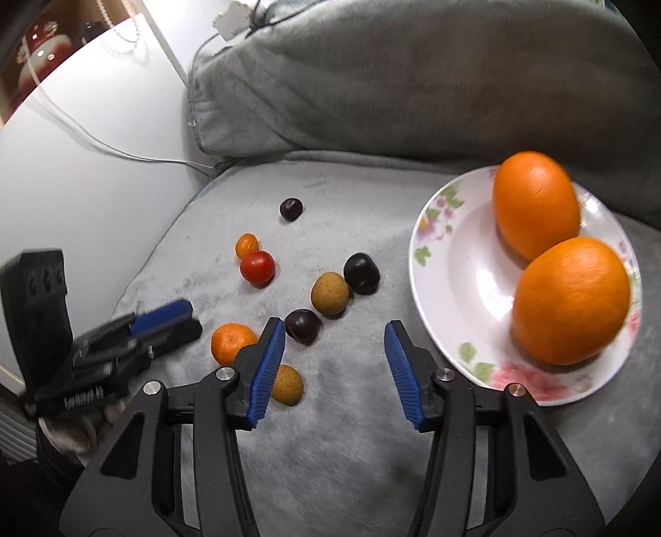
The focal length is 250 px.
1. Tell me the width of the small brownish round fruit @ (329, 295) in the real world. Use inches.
It's about 1.0 inches across.
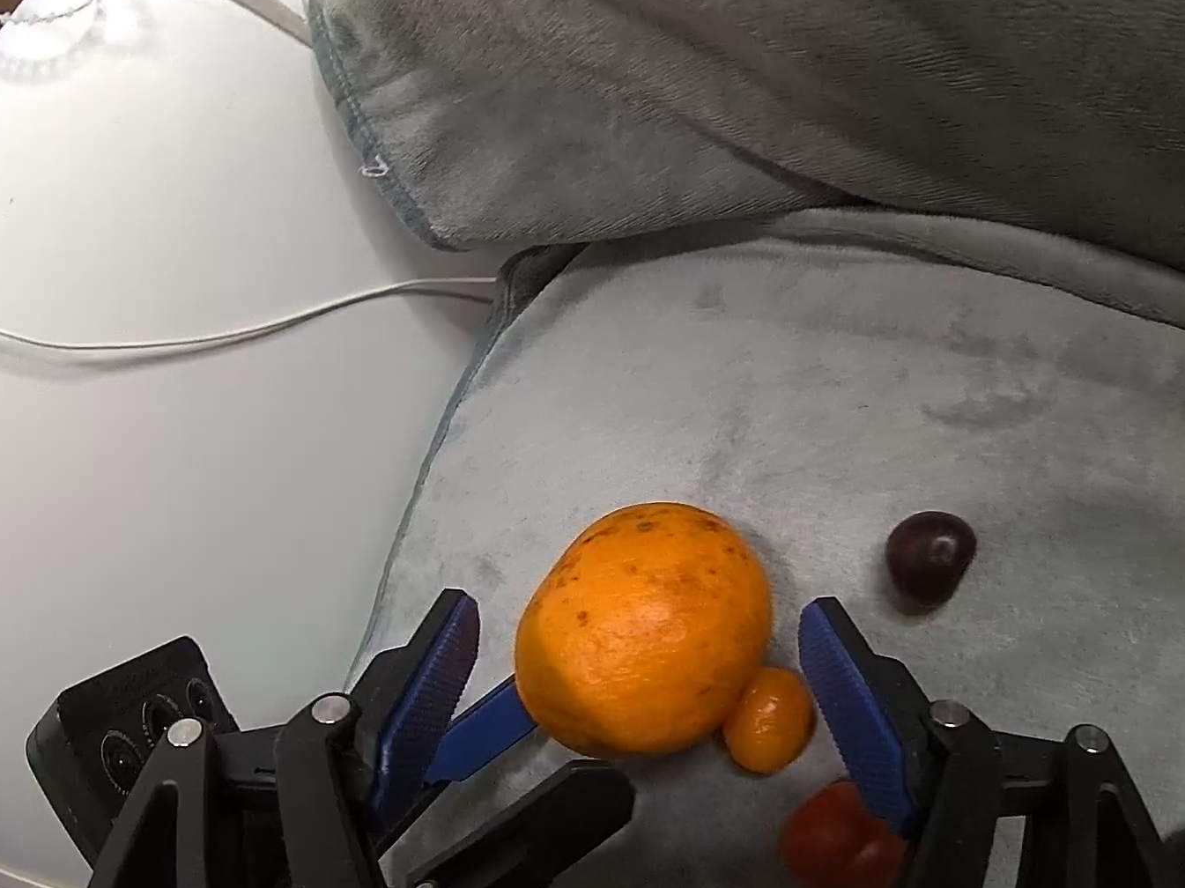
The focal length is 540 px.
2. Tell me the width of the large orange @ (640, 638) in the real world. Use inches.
It's about 2.1 inches across.
